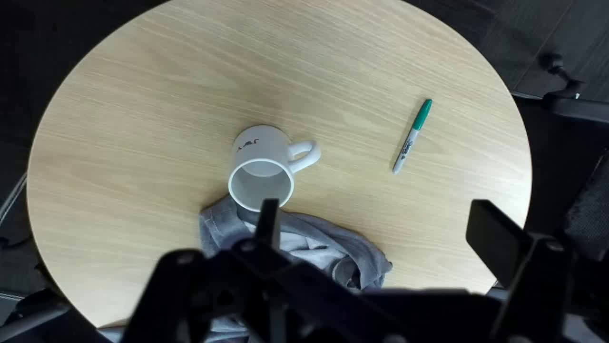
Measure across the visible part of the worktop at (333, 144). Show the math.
Physical size ≈ 81.2 cm
Edges: (28, 172), (524, 128)
Size in pixels = √((524 − 28)² + (172 − 128)²) = 498 px
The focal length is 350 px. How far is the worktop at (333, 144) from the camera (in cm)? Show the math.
Distance = focal length × physical size ÷ size in pixels = 350 × 81.2 ÷ 498 = 57.1 cm
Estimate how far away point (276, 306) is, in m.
0.10
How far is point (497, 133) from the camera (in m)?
0.58
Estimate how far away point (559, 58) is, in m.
1.28
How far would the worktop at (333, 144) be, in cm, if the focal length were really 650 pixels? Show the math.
Distance = focal length × physical size ÷ size in pixels = 650 × 81.2 ÷ 498 = 106.0 cm
